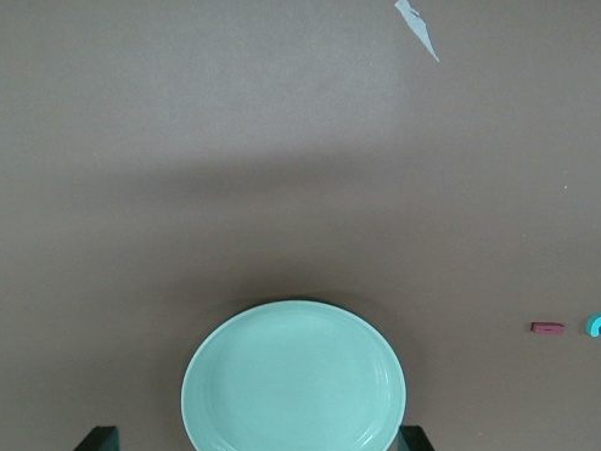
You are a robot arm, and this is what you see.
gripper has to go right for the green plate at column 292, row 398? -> yes
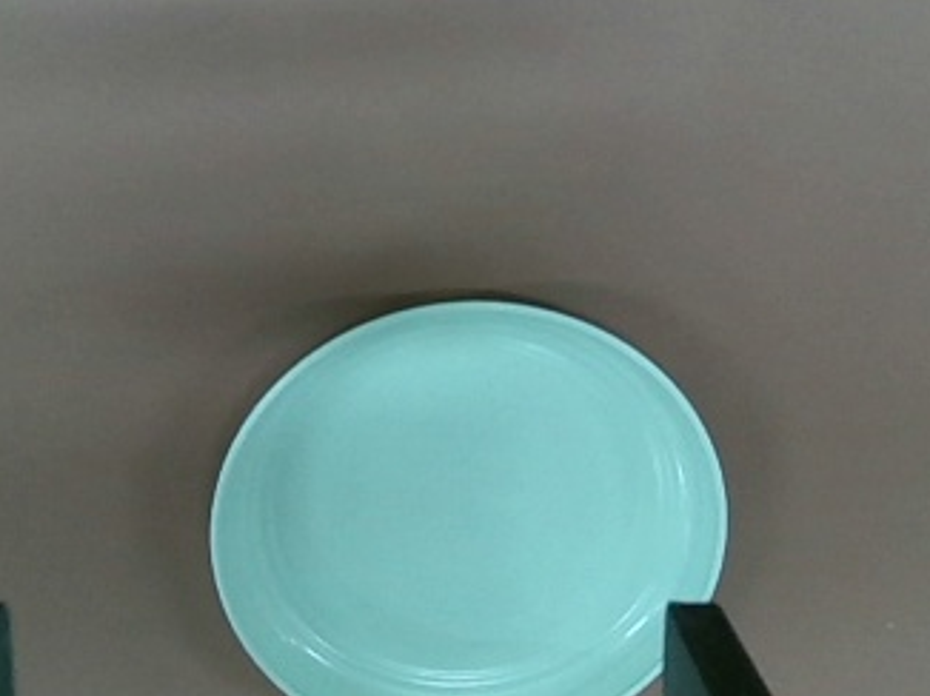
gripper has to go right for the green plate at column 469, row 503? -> yes
